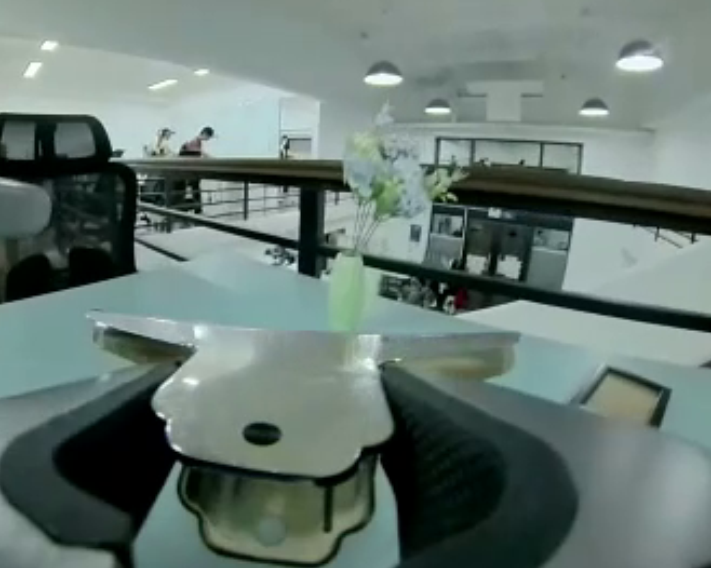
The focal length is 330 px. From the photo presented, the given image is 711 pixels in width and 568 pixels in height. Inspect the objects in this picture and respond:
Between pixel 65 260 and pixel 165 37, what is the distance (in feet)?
9.835

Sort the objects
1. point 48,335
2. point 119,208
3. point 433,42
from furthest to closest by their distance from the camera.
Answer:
1. point 433,42
2. point 119,208
3. point 48,335

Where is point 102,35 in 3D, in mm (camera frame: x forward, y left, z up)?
(1817, 2244, 2181)

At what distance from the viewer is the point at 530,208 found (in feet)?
1.873

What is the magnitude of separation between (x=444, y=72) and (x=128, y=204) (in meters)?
5.414

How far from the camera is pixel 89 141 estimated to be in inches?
26.02

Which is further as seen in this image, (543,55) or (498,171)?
(543,55)

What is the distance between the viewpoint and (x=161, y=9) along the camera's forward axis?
1.908 m

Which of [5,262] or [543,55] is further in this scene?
[543,55]

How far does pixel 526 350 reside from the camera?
0.514m

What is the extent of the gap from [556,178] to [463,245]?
22.366 feet

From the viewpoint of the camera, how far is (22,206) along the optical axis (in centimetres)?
10.0

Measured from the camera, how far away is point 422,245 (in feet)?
24.179

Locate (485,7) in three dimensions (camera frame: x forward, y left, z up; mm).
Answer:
(2984, -1725, 3119)

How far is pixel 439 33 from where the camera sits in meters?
3.585

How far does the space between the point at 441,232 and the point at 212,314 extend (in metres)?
7.159

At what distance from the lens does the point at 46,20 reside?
4.413 ft

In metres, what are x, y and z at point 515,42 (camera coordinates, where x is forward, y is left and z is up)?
(3.591, -2.359, 3.104)

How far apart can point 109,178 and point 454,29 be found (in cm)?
457.5

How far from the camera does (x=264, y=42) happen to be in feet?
9.660

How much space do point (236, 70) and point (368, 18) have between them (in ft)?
5.814

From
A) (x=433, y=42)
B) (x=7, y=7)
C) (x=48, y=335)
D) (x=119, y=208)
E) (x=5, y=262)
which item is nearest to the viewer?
(x=48, y=335)

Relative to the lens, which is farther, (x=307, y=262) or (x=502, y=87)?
(x=502, y=87)
